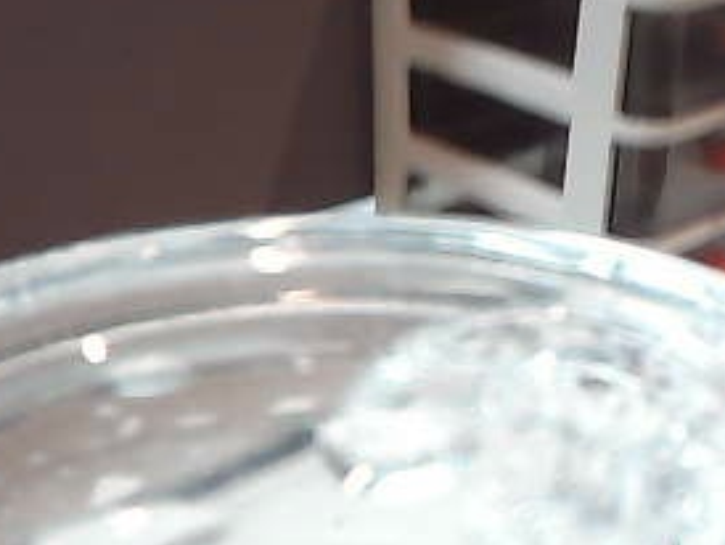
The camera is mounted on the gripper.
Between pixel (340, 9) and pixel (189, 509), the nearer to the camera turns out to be pixel (189, 509).
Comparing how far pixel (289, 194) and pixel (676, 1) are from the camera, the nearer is pixel (676, 1).
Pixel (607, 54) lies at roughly 50.0 centimetres from the camera.
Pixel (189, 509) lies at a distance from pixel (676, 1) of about 29.5 centimetres.
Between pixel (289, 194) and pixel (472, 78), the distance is 10.1 centimetres.
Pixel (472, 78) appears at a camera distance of 57.1 centimetres.
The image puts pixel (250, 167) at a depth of 55.4 centimetres.
